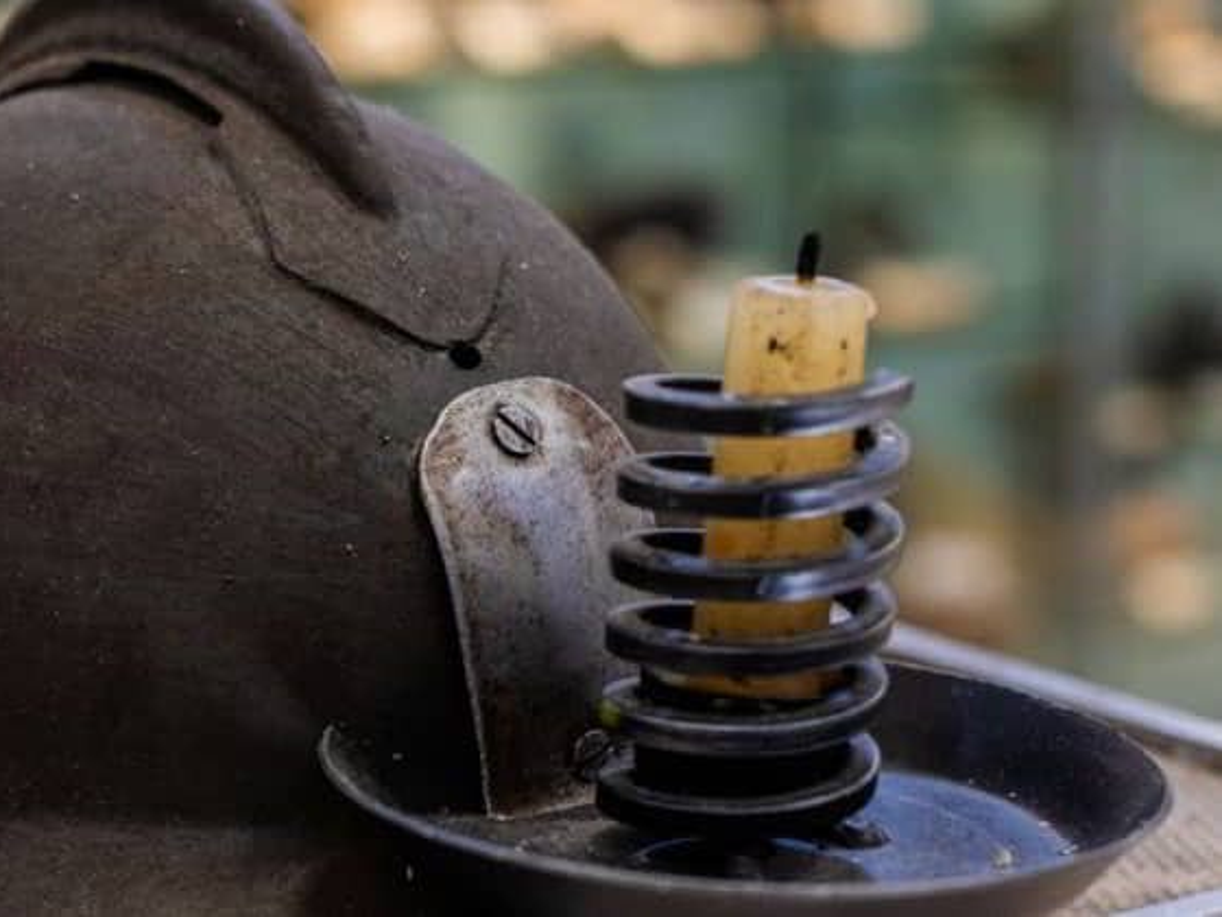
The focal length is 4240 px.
need width of the yellow wax candle
Tell me briefly.
=> 2.4 centimeters wide.
Width across the spiral spring candle holder, please. Tell me briefly.
=> Looks like 5.0 centimeters.
Next: overall length of the metal bracket on helmet located at (x=529, y=575). Tell me briefly.
=> About 8.2 centimeters.
